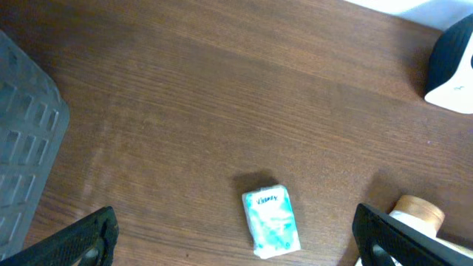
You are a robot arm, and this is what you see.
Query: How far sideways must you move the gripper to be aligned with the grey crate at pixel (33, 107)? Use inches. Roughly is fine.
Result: left by 7in
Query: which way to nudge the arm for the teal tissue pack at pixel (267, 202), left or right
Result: right
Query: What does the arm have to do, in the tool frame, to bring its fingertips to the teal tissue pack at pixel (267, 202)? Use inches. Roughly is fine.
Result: right by 1in, down by 5in, forward by 6in
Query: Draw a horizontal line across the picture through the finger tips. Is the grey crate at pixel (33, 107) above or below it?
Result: above
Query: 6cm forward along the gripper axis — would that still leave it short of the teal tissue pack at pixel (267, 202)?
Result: yes
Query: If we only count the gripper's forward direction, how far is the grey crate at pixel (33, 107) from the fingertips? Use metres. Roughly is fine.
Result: 0.13m
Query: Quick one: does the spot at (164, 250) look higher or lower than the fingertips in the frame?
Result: lower
